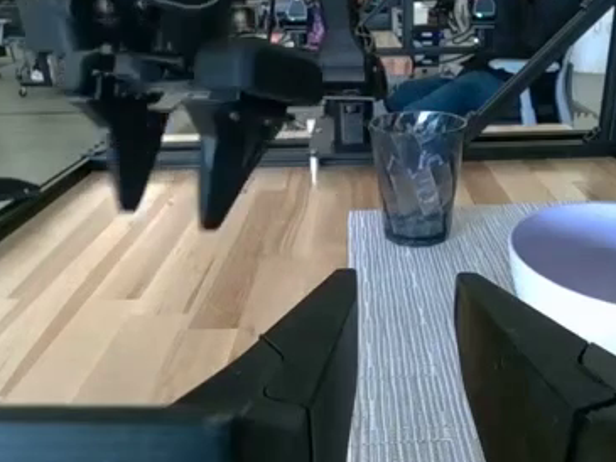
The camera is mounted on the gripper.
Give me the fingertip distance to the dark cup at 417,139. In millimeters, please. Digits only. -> 404
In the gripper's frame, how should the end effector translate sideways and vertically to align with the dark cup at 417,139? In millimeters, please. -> right: 34 and down: 58
